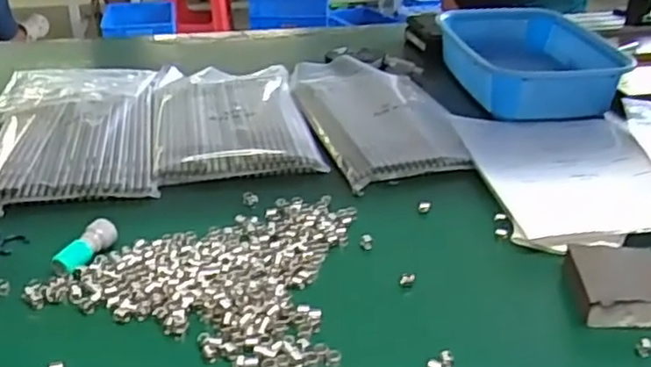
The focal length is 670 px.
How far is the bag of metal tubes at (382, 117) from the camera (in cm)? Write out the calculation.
Opposite edges: (294, 68), (472, 167)
Real size ≈ 25.9 cm
Apparent size = sqrt((472 - 294)^2 + (167 - 68)^2) = 204 px
Distance = focal length * real size / apparent size = 670 * 25.9 / 204 = 85.1 cm
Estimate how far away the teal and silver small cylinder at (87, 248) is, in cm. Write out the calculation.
Opposite edges: (54, 271), (114, 224)
Real size ≈ 6.6 cm
Apparent size = sqrt((114 - 54)^2 + (271 - 224)^2) = 76 px
Distance = focal length * real size / apparent size = 670 * 6.6 / 76 = 58.2 cm
